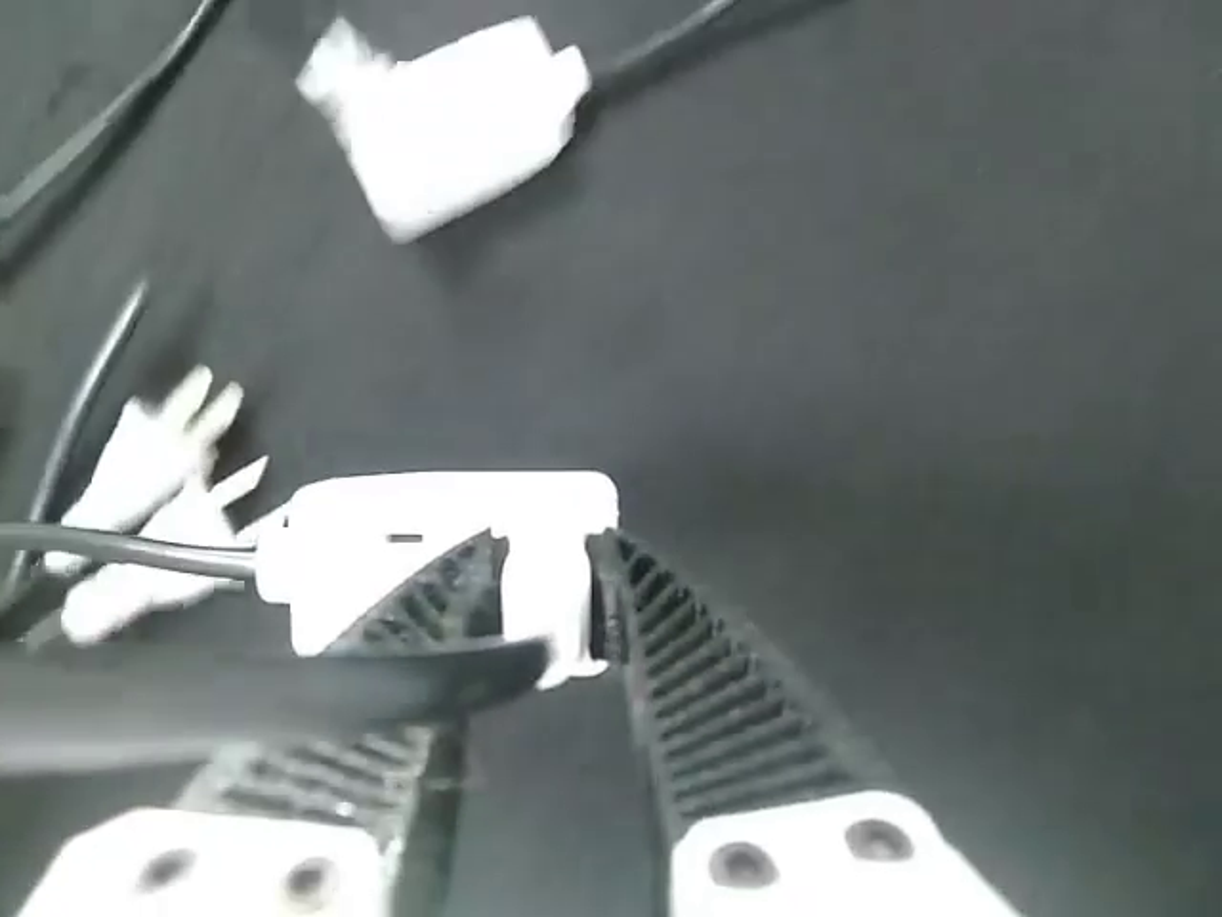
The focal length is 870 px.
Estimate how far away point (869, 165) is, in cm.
22.7
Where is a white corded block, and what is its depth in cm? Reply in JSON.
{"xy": [443, 128], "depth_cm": 20.4}
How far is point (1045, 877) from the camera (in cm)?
20.7
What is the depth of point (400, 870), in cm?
7.6
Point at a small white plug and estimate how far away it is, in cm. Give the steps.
Position in the image: (163, 444)
Edge pixels: (113, 434), (190, 476)
Span in the image = sqrt((190 - 113)^2 + (476 - 434)^2) = 88 px
Actual span: about 2.0 cm
Distance from the camera = focal length * actual span / span in the image = 870 * 2.0 / 88 = 19.8 cm
